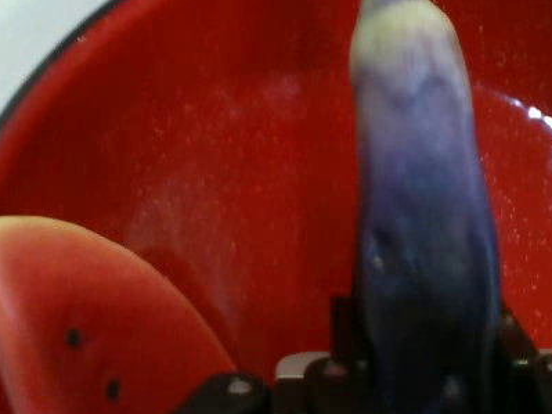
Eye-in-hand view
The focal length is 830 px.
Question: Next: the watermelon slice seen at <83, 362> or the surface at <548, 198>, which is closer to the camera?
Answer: watermelon slice seen at <83, 362>

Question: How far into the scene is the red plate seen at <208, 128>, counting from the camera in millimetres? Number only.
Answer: 247

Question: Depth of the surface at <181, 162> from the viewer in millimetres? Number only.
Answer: 247

